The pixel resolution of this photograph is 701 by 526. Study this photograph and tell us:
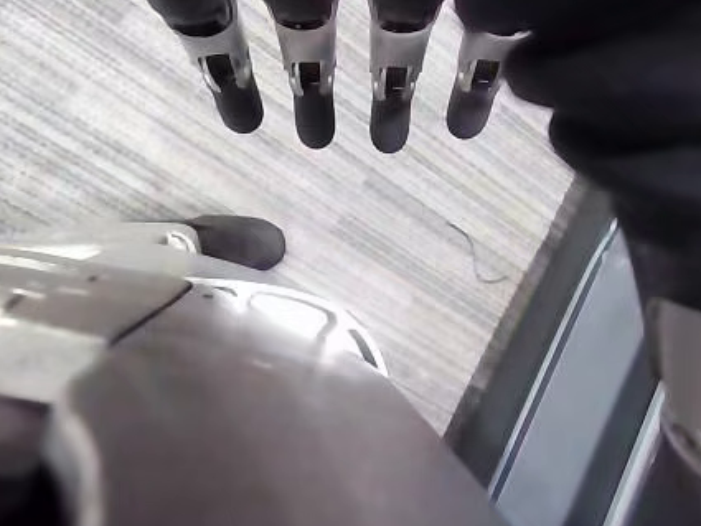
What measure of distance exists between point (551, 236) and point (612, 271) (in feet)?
0.406

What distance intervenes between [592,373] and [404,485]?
509 millimetres

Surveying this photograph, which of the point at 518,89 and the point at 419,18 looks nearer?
the point at 518,89

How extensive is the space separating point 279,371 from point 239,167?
463mm

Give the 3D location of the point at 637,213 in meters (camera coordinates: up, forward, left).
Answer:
(0.007, 0.066, -0.039)

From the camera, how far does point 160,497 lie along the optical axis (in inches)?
2.88

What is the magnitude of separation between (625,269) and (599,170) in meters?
0.544

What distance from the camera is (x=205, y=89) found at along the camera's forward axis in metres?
0.541

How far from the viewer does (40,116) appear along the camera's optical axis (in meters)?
0.504

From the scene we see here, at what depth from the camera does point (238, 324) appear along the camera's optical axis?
0.486 feet

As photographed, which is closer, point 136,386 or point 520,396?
point 136,386

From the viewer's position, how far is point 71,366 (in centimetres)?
10.3

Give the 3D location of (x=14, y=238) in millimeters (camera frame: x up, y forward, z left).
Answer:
(24, 500, 322)

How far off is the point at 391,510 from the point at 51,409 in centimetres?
6.0

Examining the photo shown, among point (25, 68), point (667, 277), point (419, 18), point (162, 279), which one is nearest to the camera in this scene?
point (667, 277)

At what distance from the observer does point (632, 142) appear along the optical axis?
0.060m

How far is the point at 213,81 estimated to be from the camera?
150 mm

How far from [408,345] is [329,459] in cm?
52.1

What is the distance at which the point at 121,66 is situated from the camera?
0.520 m

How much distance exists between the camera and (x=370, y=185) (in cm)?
58.8

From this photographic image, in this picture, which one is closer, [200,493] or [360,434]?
[200,493]

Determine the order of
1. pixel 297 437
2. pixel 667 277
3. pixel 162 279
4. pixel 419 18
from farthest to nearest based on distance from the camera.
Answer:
1. pixel 162 279
2. pixel 419 18
3. pixel 297 437
4. pixel 667 277

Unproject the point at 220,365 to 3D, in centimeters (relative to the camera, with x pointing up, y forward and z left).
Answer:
(-2.3, 11.4, 2.9)
